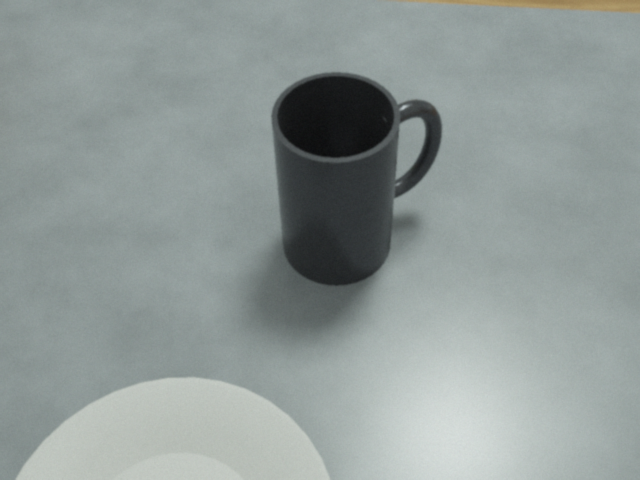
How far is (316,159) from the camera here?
40.5cm

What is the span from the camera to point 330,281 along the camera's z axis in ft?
1.59

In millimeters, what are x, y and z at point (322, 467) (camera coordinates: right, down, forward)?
(1, 109, 400)

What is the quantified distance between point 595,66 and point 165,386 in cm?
38.2

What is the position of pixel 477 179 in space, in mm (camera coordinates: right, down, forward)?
(101, -39, 535)

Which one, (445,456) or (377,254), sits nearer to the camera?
(445,456)

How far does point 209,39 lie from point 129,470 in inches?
13.34

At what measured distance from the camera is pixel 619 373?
0.45 metres

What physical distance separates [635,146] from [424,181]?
5.66 inches

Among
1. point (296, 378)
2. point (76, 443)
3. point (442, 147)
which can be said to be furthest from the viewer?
point (442, 147)

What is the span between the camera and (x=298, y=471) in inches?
15.87

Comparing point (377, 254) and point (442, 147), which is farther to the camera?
point (442, 147)

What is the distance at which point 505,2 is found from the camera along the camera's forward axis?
68.82 inches

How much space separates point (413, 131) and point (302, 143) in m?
0.12

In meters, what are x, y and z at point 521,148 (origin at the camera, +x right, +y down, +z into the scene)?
(0.133, -0.060, 0.551)

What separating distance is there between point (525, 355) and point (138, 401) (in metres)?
0.21

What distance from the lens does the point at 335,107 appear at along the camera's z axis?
46.0 cm

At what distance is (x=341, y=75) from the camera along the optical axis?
442mm

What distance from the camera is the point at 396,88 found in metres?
0.59

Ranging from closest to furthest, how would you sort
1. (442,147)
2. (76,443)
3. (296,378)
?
(76,443), (296,378), (442,147)

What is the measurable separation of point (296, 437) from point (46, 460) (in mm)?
122

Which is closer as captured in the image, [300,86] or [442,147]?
[300,86]

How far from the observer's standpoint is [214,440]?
42.1cm
